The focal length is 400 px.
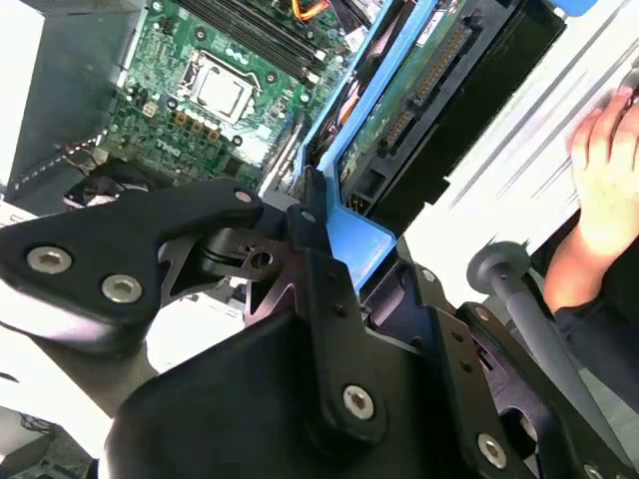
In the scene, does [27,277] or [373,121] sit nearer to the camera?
[27,277]

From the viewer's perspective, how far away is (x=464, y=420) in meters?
0.07

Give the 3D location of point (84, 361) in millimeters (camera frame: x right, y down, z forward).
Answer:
(-38, 21, 64)

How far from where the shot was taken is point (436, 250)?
0.51 meters

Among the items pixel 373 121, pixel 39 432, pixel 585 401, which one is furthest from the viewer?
pixel 39 432

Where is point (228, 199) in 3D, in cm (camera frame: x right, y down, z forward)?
(-2.4, -1.0, 10.4)

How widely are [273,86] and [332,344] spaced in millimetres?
366

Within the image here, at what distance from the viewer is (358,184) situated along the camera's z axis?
0.14 m

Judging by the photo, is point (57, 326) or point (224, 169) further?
point (224, 169)

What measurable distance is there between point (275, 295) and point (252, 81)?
340mm

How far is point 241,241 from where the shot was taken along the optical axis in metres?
0.10

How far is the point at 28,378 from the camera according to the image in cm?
6.6

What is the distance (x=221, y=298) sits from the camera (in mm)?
338

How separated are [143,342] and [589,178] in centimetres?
49.4

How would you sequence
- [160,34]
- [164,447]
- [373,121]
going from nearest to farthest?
[164,447]
[373,121]
[160,34]

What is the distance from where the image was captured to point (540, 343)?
0.44m

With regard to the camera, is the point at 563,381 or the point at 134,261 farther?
the point at 563,381

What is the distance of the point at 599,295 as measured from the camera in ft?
1.80

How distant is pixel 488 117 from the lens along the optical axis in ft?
0.40

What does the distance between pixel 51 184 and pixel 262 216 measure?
33.4 cm

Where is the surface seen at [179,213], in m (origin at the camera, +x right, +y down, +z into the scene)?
(-0.032, -0.006, 0.091)

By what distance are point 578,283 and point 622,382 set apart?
0.435 feet

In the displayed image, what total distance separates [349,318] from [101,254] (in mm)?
49
